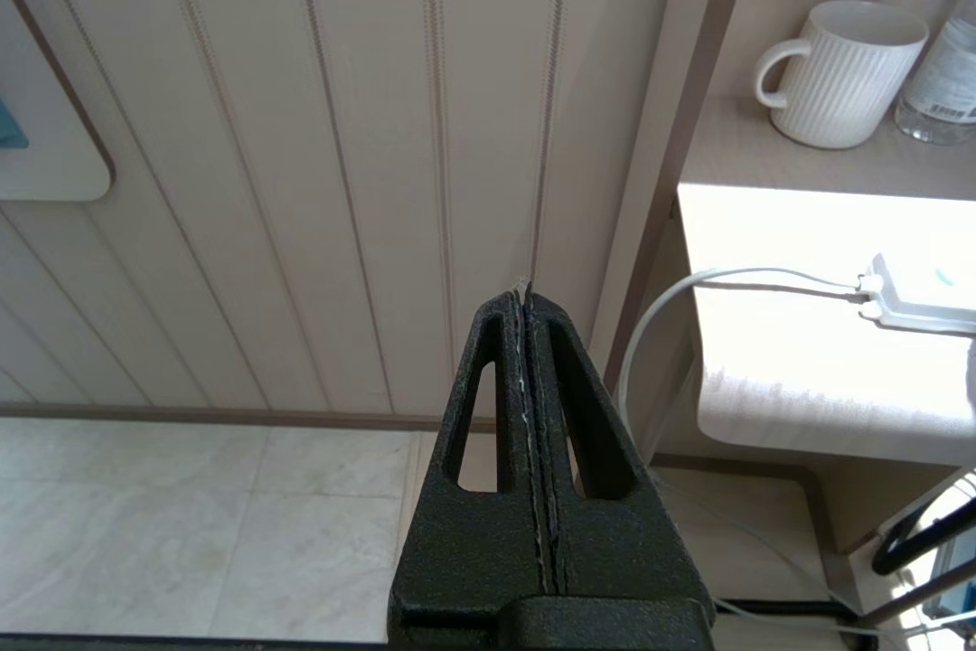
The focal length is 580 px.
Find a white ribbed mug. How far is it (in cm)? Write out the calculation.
Pixel: (854, 51)
Opposite edges: (789, 41), (892, 99)
Span in the image = √((892 - 789)² + (99 - 41)²) = 118 px
Real span ≈ 9.4 cm
Distance = focal length · real span / span in the image = 580 · 9.4 / 118 = 46.2 cm
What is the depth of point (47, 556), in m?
0.951
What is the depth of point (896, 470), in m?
0.794
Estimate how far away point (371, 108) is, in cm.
59.9
